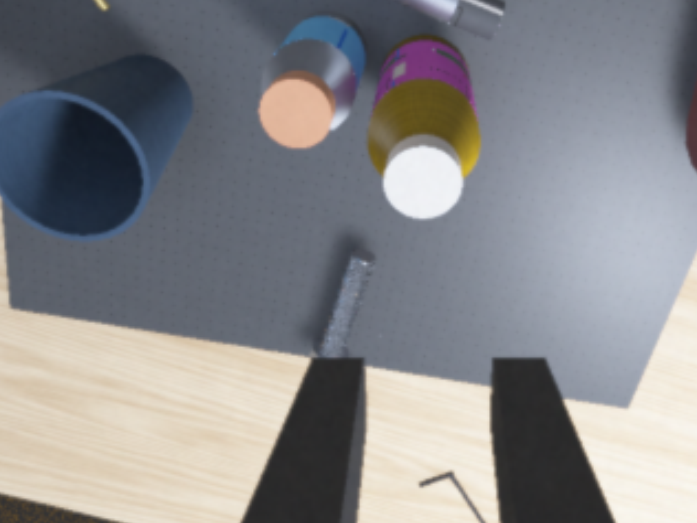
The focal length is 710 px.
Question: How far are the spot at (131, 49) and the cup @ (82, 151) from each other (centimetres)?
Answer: About 6 cm, straight-line.

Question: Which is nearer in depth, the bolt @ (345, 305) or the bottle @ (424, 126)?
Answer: Closer: the bottle

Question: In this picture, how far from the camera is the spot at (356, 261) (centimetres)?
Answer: The spot at (356, 261) sits about 43 cm away.

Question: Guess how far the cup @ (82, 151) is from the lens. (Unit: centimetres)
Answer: Depth: 38 cm.

